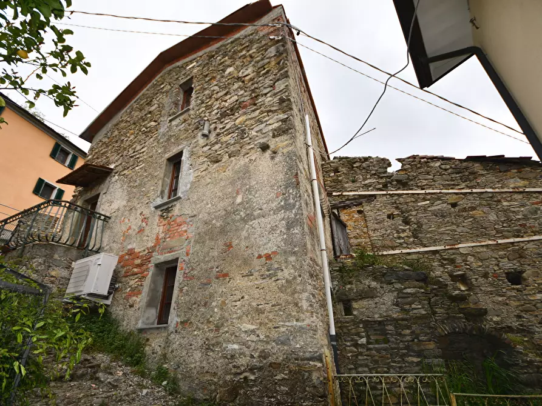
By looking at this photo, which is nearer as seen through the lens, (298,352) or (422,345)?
(298,352)

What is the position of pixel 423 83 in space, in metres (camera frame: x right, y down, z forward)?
(1.73, -1.35, 3.17)

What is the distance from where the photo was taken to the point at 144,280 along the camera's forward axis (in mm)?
5172

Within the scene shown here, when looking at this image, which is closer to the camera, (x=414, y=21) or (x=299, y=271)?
(x=414, y=21)

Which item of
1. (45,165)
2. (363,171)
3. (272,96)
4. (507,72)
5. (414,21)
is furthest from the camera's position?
(45,165)

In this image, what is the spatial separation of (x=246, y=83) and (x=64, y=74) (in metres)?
3.86

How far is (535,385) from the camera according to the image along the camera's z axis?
4.26m

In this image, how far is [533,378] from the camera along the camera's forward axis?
14.1 ft

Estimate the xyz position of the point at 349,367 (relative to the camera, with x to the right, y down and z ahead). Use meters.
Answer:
(1.20, 2.51, 4.27)

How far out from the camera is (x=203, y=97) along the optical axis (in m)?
6.64

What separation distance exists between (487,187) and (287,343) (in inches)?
227

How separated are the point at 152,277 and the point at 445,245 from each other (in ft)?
19.2

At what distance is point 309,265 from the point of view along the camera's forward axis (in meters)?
3.82

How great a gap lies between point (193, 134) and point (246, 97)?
148 cm

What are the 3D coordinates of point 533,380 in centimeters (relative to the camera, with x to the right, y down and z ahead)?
(401, 272, 429)

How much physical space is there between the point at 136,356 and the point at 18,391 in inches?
88.1

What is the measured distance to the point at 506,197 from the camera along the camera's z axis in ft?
19.7

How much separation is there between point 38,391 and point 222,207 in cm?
325

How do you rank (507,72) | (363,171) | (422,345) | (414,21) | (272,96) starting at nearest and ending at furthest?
1. (507,72)
2. (414,21)
3. (422,345)
4. (272,96)
5. (363,171)

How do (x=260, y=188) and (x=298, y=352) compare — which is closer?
(x=298, y=352)

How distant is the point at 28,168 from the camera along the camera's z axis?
1290cm

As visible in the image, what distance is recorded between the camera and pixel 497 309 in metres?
5.05

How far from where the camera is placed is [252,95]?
5656 mm
